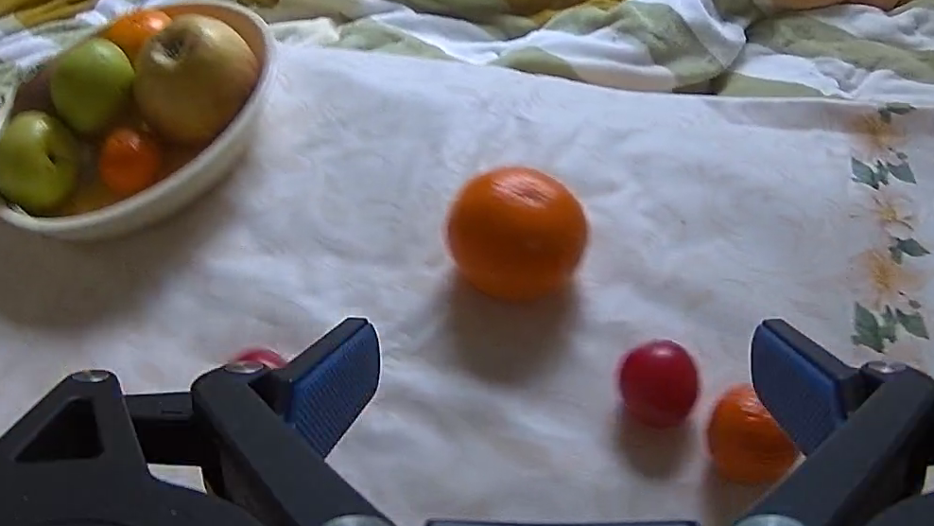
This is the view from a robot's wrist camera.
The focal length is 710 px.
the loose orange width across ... 6 centimeters.
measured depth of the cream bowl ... 33 centimeters.
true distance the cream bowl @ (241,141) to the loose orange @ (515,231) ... 16 centimeters.
